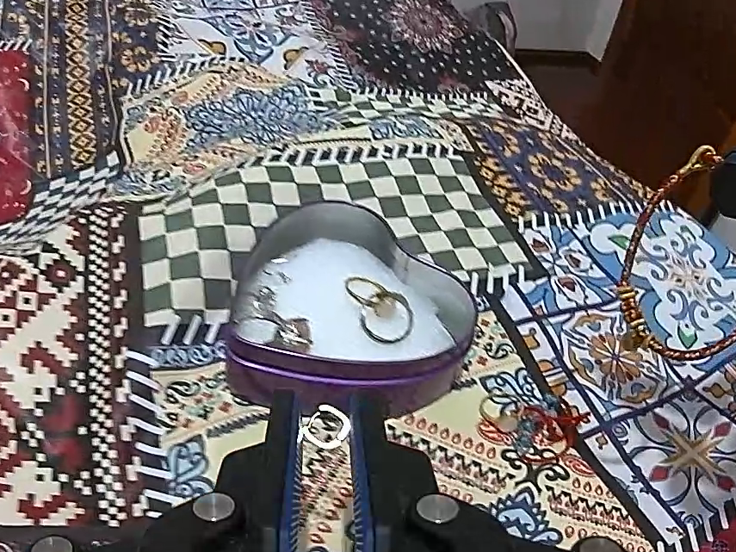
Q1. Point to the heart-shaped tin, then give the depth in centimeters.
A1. (293, 358), 18 centimeters

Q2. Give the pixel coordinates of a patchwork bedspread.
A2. (0, 322)

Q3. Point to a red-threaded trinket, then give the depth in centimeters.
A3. (537, 434), 20 centimeters

